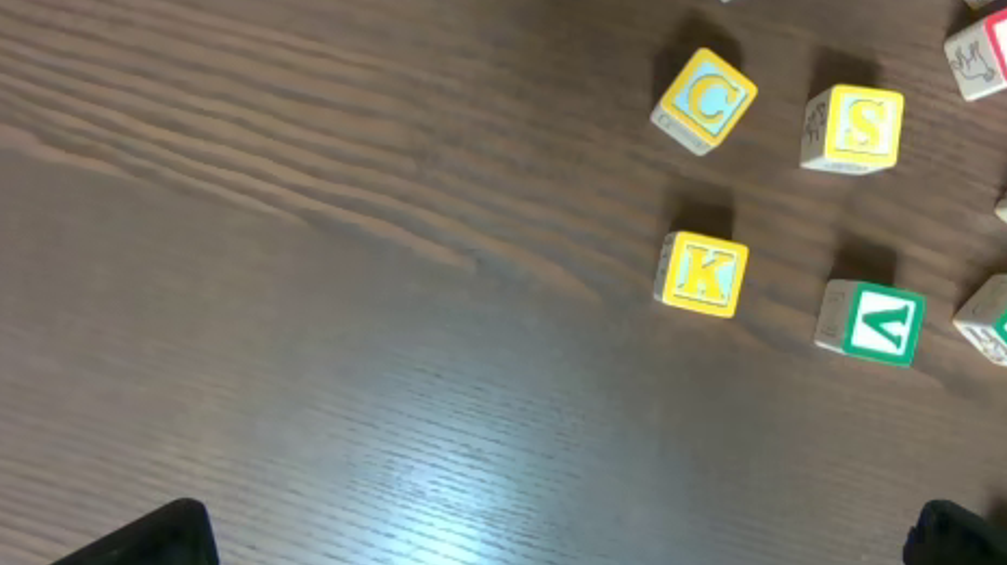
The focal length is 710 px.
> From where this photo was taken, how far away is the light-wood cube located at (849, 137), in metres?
0.283 m
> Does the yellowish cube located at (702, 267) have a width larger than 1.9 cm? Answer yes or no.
yes
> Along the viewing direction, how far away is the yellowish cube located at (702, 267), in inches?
11.2 in
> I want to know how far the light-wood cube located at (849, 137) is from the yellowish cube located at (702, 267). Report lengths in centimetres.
7.9 cm
